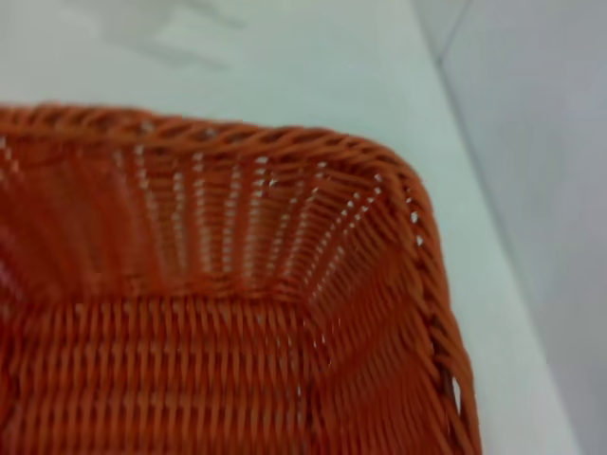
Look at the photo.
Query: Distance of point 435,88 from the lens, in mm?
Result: Seen from the camera, point 435,88 lies at a depth of 490 millimetres.
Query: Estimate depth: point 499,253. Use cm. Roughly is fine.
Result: Point 499,253 lies at roughly 38 centimetres from the camera.
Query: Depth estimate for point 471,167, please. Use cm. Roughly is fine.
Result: The distance between the lens and point 471,167 is 43 centimetres.
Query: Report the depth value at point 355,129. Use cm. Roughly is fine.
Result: Relative to the camera, point 355,129 sits at a depth of 43 centimetres.
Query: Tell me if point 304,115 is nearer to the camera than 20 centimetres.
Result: No.
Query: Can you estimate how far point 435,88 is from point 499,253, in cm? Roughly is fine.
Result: The distance separating point 499,253 and point 435,88 is roughly 18 centimetres.
